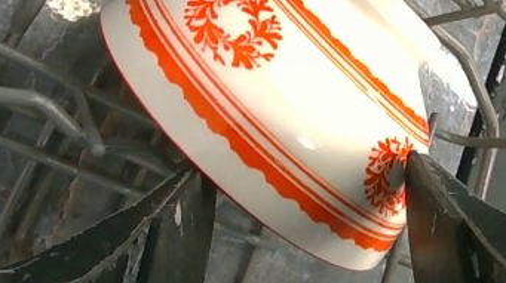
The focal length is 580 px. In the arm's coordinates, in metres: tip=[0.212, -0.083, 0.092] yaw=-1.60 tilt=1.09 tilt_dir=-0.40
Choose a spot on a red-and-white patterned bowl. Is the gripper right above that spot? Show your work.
Red-and-white patterned bowl: pixel (272, 64)
Going straight down, the gripper lands at: (309, 169)
Gap right in the image ≈ -0.020 m
Gap up in the image ≈ 0.023 m
Image right, in the arm's axes = (cos(yaw), sin(yaw)) = (cos(-1.60), sin(-1.60)) = (-0.029, -1.000)
Image up, in the arm's axes = (-sin(yaw), cos(yaw)) = (1.000, -0.029)
Move = gap right × image right + gap up × image up = -0.020 × (-0.029, -1.000) + 0.023 × (1.000, -0.029) = (0.024, 0.019) m
Goal = tip + move = (0.212, -0.083) + (0.024, 0.019) = (0.236, -0.064) m
Distance to move = √(0.024² + 0.019²) = 0.031 m
Lined up (within 0.02 m)? 0.031 ≥ 0.02, so no
